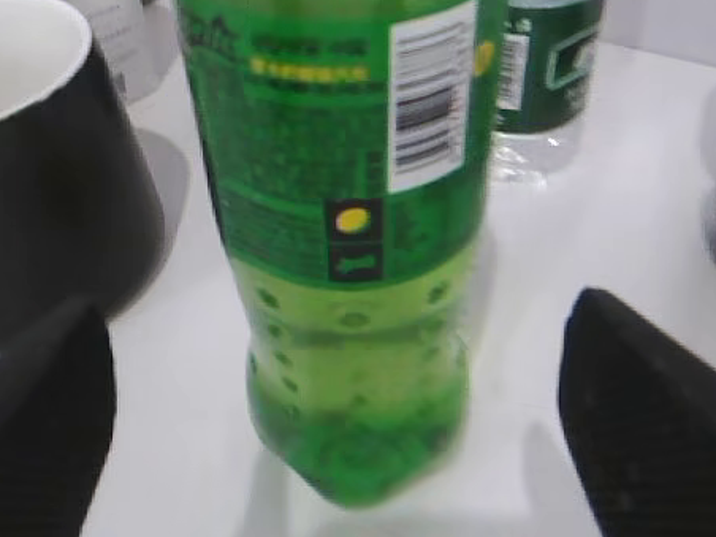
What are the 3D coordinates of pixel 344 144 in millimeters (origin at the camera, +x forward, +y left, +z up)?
(124, 2, 20)

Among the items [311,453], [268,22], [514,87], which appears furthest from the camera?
[514,87]

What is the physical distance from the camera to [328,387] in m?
0.172

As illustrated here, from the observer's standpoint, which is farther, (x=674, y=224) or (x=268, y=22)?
(x=674, y=224)

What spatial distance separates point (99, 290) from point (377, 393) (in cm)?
11.6

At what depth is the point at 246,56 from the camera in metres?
0.115

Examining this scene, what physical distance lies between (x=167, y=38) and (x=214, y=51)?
0.887ft

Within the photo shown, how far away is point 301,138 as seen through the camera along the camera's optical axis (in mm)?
123

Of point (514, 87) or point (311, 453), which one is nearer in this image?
point (311, 453)

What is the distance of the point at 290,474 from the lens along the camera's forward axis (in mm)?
219

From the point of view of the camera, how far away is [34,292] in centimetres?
23.5

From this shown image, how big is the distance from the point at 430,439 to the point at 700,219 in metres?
0.146

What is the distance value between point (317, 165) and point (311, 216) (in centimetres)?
1.1

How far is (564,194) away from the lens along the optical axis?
0.959 feet

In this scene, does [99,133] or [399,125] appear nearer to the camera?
[399,125]

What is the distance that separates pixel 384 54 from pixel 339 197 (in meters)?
0.027

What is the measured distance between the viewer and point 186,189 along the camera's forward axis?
299 mm

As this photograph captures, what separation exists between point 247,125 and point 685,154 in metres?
0.234

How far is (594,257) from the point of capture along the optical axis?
0.270 m

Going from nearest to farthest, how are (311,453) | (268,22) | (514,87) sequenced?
(268,22)
(311,453)
(514,87)

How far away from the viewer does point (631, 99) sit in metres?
0.333

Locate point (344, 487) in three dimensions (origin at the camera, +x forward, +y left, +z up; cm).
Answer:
(19.6, 0.3, -5.3)

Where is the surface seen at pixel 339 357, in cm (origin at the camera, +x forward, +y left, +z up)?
(16.4, 0.4, -1.8)
